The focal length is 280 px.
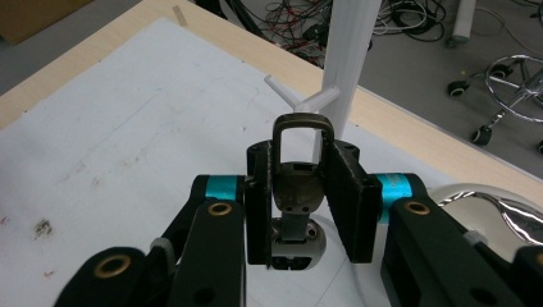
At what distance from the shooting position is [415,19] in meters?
1.379

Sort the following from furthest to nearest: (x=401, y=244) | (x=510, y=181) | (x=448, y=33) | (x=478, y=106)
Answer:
(x=448, y=33) > (x=478, y=106) > (x=510, y=181) > (x=401, y=244)

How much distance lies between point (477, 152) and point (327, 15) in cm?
125.8

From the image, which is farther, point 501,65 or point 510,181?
point 501,65

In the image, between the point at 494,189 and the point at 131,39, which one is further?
the point at 131,39

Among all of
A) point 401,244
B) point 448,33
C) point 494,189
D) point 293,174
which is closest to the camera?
point 401,244

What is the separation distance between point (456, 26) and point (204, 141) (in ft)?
4.691

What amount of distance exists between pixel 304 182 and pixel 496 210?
0.188 metres

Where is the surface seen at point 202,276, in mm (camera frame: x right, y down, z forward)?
(-12, 22, 48)

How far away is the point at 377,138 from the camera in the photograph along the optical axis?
1.157ft

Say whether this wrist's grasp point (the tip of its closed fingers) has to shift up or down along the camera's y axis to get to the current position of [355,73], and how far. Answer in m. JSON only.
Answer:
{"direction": "up", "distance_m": 0.049}

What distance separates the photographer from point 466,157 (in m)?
0.348

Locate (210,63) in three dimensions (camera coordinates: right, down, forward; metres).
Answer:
(-0.093, -0.139, 0.430)

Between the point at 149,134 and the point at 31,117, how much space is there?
186 mm

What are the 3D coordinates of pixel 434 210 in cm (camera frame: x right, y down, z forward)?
(3.9, 1.4, 6.7)

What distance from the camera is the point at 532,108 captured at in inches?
43.21

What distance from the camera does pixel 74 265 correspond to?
30.1cm

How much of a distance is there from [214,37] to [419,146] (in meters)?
0.359

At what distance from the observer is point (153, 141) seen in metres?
0.370

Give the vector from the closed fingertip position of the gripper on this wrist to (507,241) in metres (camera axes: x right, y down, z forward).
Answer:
(0.161, 0.057, 0.086)

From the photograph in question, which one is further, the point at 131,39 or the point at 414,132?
the point at 131,39

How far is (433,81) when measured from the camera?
1.208 meters

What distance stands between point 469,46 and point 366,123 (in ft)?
4.255

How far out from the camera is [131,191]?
33.8 centimetres

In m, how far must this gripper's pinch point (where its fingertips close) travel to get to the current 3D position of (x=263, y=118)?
0.271

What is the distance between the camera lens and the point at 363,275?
272 mm

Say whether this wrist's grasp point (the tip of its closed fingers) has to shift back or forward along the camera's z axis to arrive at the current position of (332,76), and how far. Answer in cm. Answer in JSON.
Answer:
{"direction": "forward", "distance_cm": 4.2}
